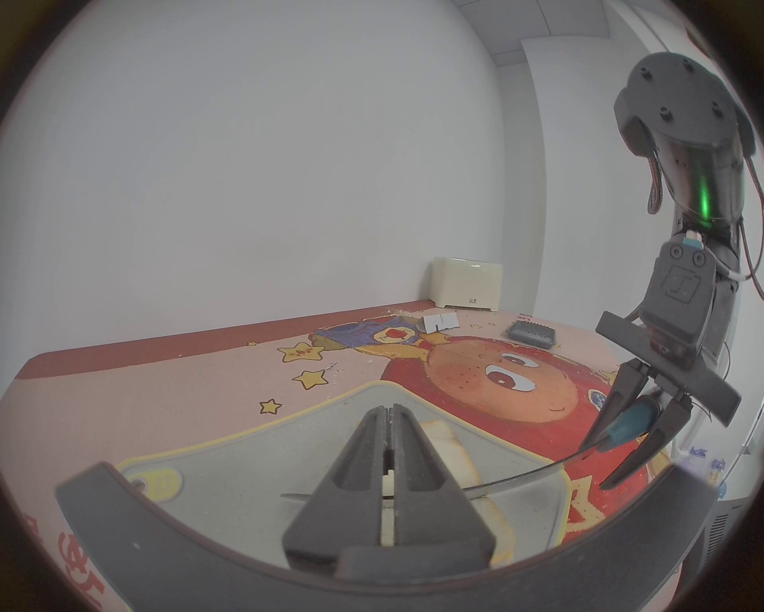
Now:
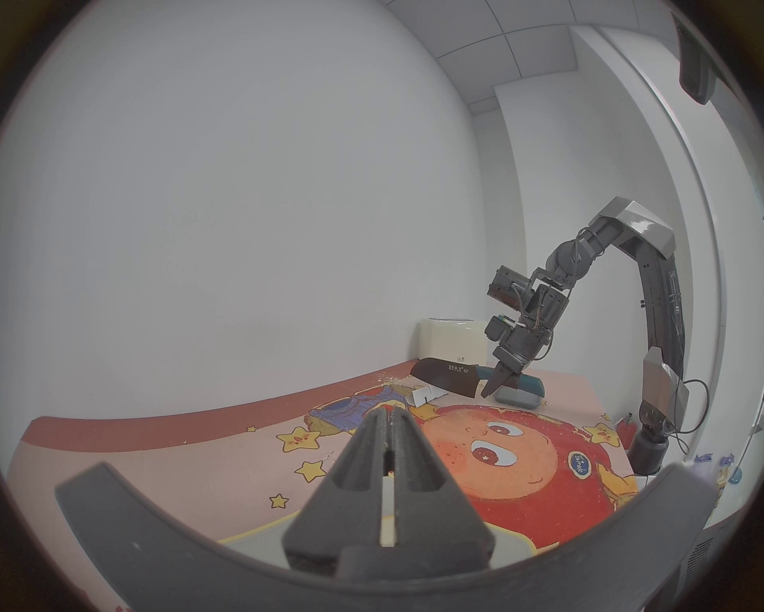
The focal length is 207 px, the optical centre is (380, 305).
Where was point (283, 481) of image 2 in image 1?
[279, 388]
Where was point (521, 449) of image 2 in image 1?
[539, 379]
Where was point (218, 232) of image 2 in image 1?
[227, 147]
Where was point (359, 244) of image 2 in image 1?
[372, 170]
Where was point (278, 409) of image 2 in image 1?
[282, 328]
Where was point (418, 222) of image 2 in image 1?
[435, 158]
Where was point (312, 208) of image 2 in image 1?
[324, 130]
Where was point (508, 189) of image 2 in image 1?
[531, 142]
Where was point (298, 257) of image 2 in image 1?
[309, 176]
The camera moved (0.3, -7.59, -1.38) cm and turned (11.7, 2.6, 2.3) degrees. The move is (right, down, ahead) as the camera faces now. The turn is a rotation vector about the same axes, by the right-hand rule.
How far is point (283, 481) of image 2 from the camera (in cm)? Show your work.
Match in image 1: (279, 388)
Lens distortion: too large to triangulate
Depth by eye ≈ 17.8 cm
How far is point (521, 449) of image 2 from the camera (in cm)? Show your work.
Match in image 1: (539, 379)
Lens distortion: too large to triangulate
Depth by eye ≈ 23.5 cm
